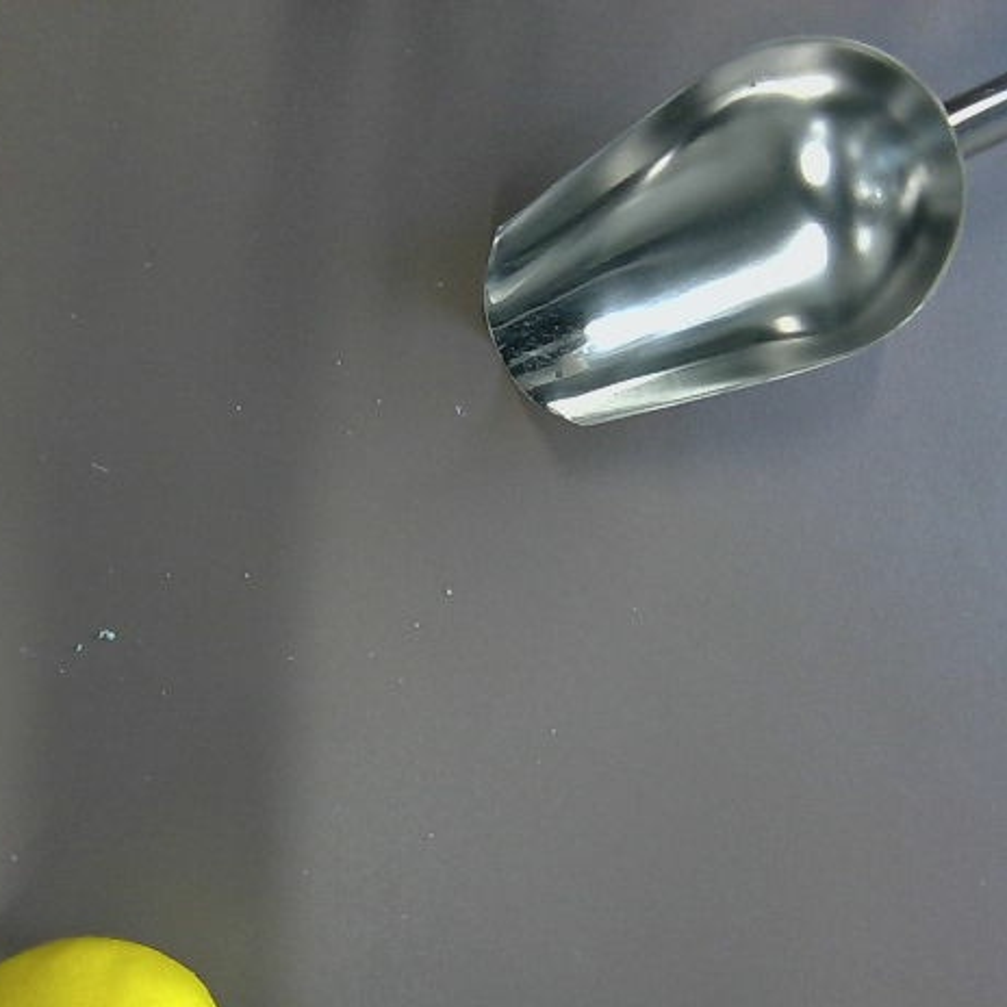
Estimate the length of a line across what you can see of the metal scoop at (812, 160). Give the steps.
Real span ~ 9.5 cm
Edge pixels: (760, 50), (892, 328)
Span in the image = sqrt((892 - 760)**2 + (328 - 50)**2) = 308 px
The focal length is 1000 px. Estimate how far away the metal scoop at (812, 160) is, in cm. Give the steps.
Distance = focal length * real span / span in the image = 1000 * 9.5 / 308 = 30.8 cm
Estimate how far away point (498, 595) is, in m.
0.348
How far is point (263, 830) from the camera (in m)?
0.352
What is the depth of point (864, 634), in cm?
35.1
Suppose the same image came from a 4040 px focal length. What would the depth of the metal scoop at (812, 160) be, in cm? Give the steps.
Distance = focal length * real span / span in the image = 4040 * 9.5 / 308 = 124.6 cm
